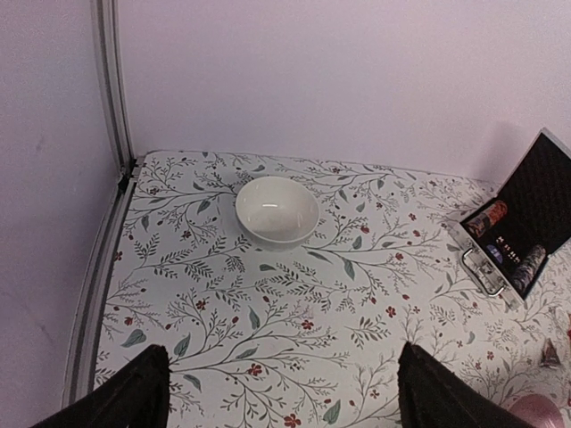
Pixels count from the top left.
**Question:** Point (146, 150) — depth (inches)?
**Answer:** Approx. 21.3 inches.

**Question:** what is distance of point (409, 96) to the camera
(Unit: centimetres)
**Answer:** Approx. 50.3 centimetres.

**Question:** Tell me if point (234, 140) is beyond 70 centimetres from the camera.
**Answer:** Nope.

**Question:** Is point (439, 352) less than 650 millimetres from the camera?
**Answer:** Yep.

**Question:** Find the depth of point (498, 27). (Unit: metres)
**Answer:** Approx. 0.383 metres.

